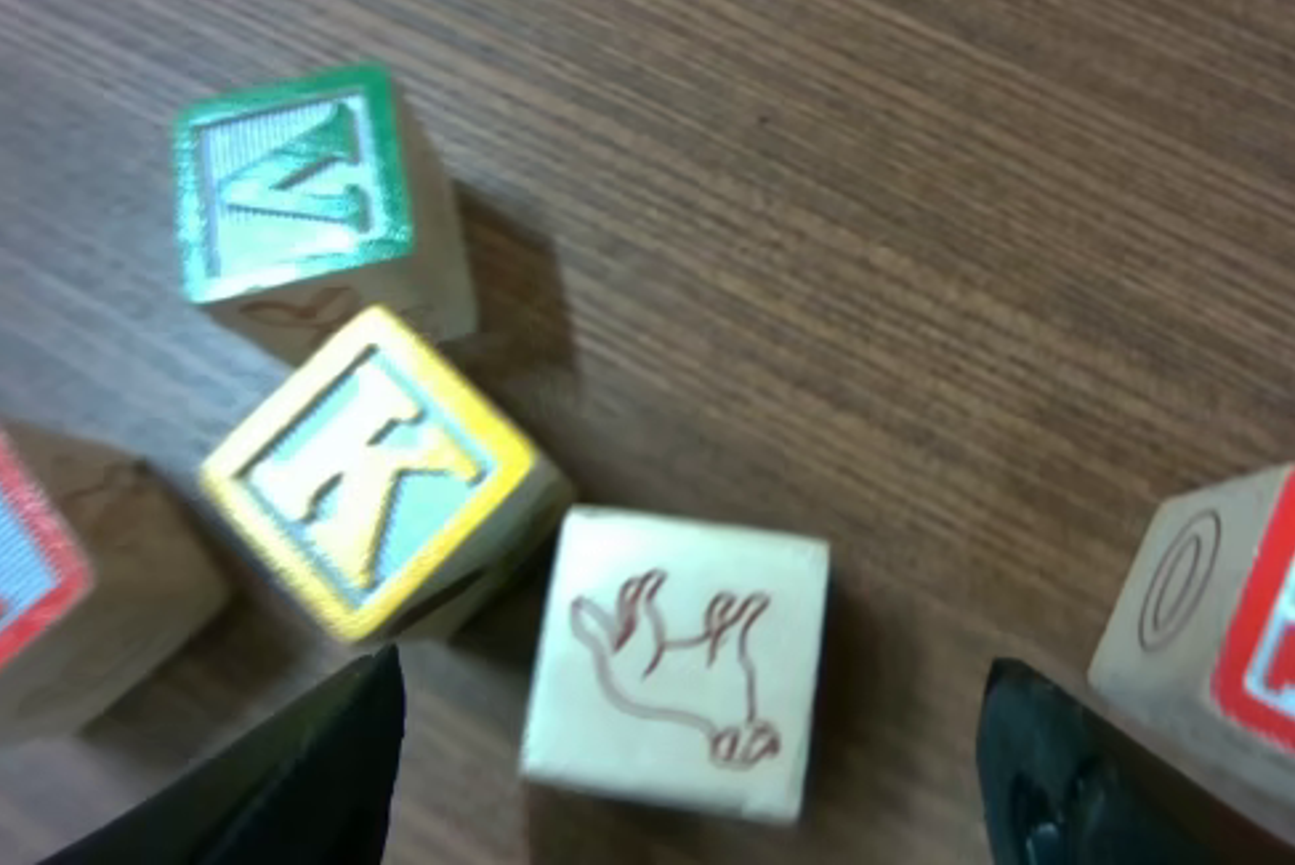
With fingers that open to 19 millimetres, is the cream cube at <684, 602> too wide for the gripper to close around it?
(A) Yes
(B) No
A
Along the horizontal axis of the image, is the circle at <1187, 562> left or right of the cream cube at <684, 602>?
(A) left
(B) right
B
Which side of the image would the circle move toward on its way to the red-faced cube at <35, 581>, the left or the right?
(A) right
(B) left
B
